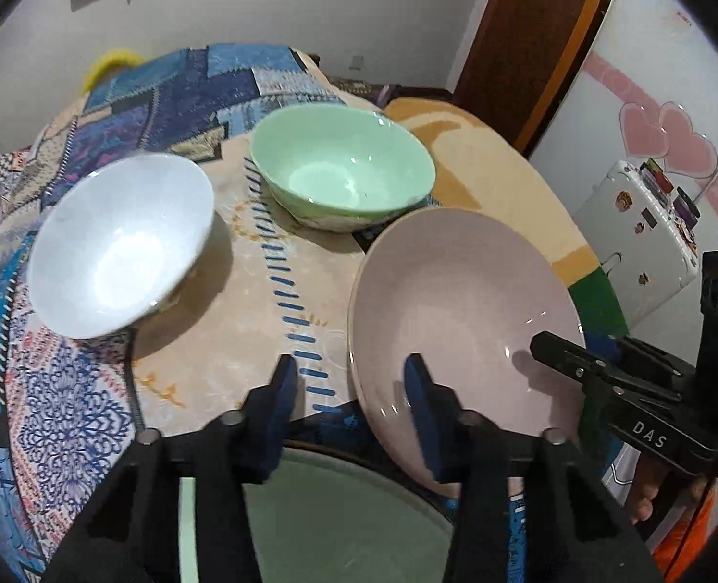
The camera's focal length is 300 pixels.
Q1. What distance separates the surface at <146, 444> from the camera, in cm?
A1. The camera is 6.0 centimeters from the surface at <146, 444>.

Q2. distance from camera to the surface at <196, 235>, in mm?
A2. It's about 141 millimeters away.

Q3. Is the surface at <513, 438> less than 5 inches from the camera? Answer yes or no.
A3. yes

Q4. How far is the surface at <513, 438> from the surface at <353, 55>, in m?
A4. It comes to 1.826 meters.

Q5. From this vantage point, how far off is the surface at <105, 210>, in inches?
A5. 6.0 inches, roughly.

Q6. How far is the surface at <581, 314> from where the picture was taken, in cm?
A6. 20.3 centimeters from the camera.

